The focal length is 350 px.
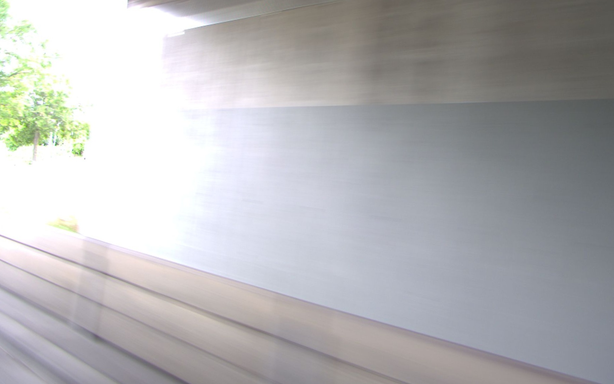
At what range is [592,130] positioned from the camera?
3.34 m

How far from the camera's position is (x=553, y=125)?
11.5ft

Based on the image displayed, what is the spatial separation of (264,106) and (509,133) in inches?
126

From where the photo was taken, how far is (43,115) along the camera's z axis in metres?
27.7

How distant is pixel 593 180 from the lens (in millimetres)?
3323

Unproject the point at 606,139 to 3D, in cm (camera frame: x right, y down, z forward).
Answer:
(277, -47, 331)

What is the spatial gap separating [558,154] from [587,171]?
280 millimetres

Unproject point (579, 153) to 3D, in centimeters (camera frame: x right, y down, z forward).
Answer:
(258, -35, 337)

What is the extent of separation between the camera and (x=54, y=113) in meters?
31.8

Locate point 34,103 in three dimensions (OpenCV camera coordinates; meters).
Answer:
(-22.49, -6.99, 28.78)

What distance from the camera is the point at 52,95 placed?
28105 millimetres

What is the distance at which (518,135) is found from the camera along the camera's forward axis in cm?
363

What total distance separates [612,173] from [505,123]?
3.31ft

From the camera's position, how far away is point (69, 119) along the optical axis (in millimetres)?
29728

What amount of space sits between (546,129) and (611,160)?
590 mm

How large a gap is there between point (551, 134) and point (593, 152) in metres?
0.37

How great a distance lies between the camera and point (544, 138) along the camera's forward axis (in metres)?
3.53

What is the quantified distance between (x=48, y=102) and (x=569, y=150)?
34.1 m
